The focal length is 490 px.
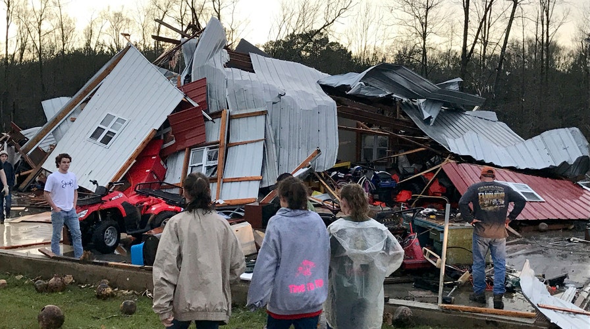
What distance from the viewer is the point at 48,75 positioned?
35781 mm

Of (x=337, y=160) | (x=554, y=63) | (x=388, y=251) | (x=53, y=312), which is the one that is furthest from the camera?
(x=554, y=63)

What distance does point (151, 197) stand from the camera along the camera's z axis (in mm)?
10273

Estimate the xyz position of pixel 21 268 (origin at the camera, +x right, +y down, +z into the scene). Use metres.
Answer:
(-4.00, 1.52, 7.15)

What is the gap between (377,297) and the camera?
147 inches

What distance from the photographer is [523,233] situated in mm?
12289

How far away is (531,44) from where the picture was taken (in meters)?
36.8

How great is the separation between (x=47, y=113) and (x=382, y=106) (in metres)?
14.3

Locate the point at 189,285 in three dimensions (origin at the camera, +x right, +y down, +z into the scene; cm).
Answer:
(-72, 82, 333)

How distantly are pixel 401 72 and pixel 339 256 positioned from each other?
1360 cm

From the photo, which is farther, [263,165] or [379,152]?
[379,152]

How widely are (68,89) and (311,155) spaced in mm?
27787

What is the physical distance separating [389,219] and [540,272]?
111 inches

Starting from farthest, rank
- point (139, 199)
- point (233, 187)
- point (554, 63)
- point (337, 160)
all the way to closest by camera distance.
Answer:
point (554, 63) → point (337, 160) → point (233, 187) → point (139, 199)

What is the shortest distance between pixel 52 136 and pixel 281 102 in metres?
8.50

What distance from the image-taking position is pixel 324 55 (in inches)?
1318

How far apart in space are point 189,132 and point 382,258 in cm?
1017

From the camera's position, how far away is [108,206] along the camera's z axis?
366 inches

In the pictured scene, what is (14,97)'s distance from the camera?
112 ft

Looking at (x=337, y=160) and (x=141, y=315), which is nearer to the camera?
(x=141, y=315)

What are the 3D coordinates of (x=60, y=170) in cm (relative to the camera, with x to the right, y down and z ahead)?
(-358, 10, 746)

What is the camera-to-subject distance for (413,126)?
1625 centimetres

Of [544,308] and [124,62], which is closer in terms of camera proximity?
[544,308]
